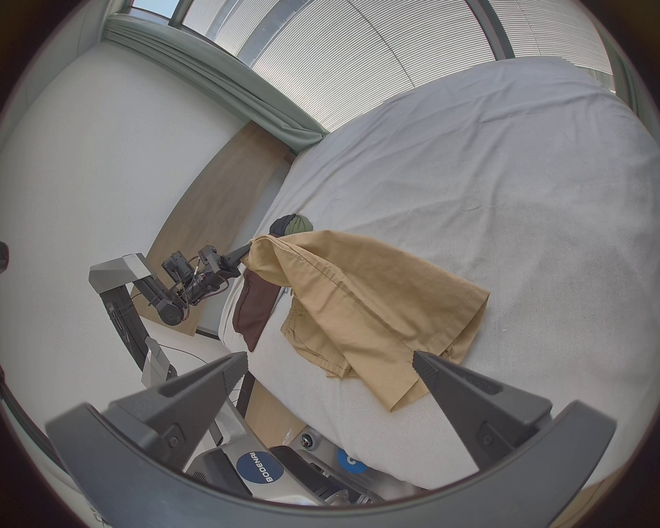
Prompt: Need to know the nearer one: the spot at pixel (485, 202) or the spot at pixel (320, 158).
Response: the spot at pixel (485, 202)

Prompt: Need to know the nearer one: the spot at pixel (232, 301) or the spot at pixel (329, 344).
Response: the spot at pixel (329, 344)

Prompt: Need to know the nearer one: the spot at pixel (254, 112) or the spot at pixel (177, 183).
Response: the spot at pixel (177, 183)

